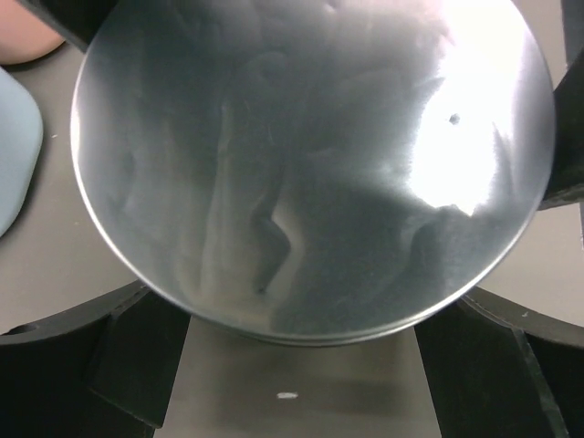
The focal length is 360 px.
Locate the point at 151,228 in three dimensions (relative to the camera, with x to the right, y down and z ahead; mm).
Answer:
(-28, 2, 69)

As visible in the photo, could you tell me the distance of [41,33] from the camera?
0.182 meters

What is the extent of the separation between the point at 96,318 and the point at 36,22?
0.572 ft

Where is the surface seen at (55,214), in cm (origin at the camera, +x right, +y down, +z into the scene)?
(-11.6, -0.2, 16.9)

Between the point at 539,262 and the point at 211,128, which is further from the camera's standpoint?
the point at 539,262

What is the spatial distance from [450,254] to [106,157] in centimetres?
6.9

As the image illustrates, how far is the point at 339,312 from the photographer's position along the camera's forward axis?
0.068m

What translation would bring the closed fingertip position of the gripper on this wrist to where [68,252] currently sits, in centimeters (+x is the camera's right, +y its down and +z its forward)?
(-10.6, -0.4, 1.4)

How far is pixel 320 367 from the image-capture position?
14.4 centimetres

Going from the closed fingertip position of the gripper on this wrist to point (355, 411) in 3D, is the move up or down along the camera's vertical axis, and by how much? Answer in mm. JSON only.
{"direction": "down", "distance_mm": 56}

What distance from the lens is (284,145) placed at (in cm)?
7.1

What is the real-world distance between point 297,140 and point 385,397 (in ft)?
0.376

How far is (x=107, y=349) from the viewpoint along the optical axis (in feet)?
0.273

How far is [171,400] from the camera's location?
5.63 inches

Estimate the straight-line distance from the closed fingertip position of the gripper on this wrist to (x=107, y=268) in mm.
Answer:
87

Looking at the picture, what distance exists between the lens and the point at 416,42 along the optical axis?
0.070 metres

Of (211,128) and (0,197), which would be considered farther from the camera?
(0,197)

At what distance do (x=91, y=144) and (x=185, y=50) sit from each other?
0.026 m

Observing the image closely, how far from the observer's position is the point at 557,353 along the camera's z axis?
0.199 ft

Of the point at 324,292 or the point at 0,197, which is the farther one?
the point at 0,197

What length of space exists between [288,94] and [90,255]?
0.136 metres

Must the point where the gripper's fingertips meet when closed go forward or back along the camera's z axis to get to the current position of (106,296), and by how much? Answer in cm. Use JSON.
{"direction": "back", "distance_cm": 4.8}

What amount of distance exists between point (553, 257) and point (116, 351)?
0.551 feet

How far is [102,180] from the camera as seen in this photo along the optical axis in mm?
69

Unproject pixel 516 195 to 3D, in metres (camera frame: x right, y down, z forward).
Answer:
(0.042, -0.005, 0.067)
